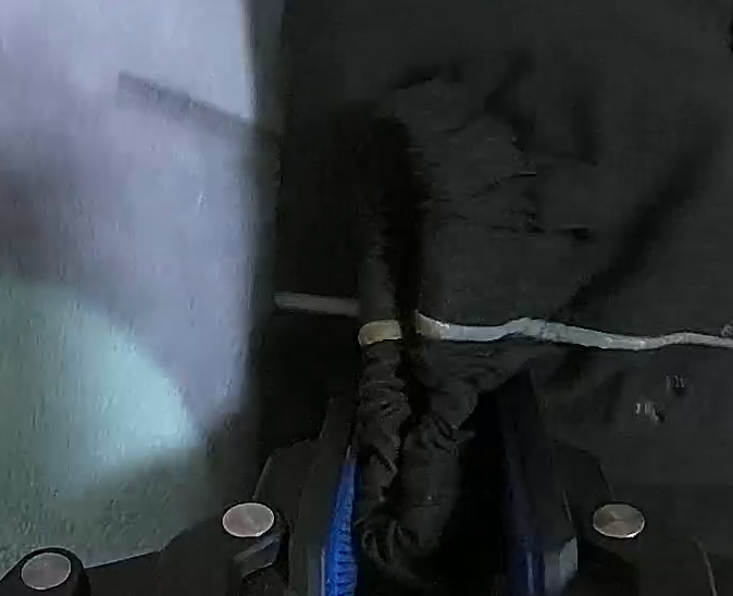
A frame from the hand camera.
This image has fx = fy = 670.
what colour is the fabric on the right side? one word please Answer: black
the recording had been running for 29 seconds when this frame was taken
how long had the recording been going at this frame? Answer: 29 seconds
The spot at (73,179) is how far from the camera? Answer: The camera is 11.8 cm from the spot at (73,179).
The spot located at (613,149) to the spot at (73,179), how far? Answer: ~12.3 cm
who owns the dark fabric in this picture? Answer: can't tell from the photo
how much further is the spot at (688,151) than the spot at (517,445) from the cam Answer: The gap is 6.5 cm.
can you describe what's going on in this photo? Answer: a gripper at the bottom of the view is over some dark, wrinkled cloth, with a bunched-up fold between its jaws. a thin pale cord or strip runs across the cloth to the right. on the left there's a brighter surface with pale lavender and greenish areas.
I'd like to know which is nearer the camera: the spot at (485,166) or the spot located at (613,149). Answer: The spot at (485,166) is the nearer one.
